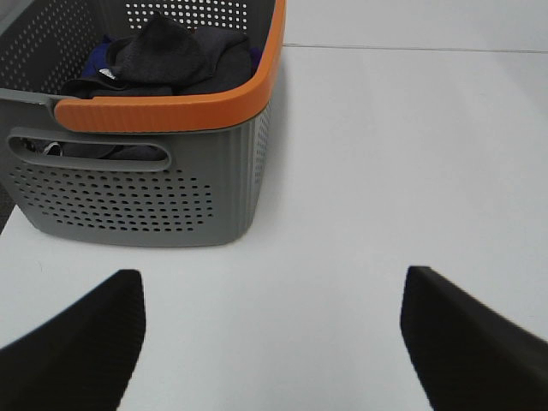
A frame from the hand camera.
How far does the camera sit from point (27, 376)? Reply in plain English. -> Its depth is about 68 mm.
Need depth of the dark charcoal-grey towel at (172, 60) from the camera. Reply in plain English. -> That's 445 mm.
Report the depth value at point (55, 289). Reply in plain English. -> Close to 395 mm.
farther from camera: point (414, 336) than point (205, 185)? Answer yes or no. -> No
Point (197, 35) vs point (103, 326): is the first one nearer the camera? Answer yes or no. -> No
